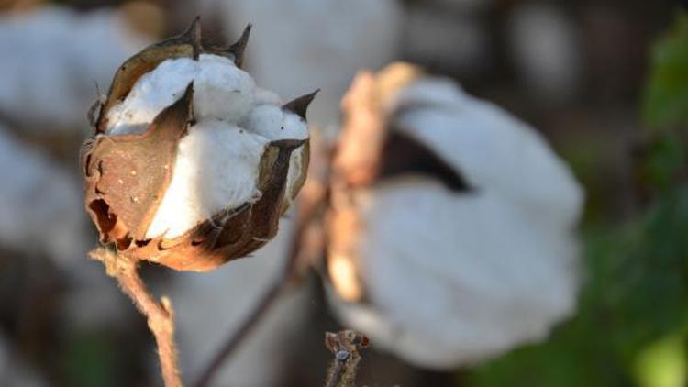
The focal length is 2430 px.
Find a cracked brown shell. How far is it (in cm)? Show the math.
Position in the image: (152, 165)
Edge pixels: (114, 77), (235, 257)
Span in pixels = √((235 - 114)² + (257 - 77)²) = 217 px
Actual span ≈ 3.8 cm
Depth = focal length · actual span / span in pixels = 2430 · 3.8 / 217 = 42.6 cm
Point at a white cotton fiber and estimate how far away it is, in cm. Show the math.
Position in the image: (209, 138)
Edge pixels: (193, 60), (222, 208)
Span in pixels = √((222 - 193)² + (208 - 60)²) = 151 px
Actual span ≈ 2.6 cm
Depth = focal length · actual span / span in pixels = 2430 · 2.6 / 151 = 41.8 cm
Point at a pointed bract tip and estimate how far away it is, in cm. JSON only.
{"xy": [240, 46], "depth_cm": 43.5}
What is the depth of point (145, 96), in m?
0.421
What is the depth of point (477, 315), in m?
0.610
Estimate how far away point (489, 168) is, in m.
0.596
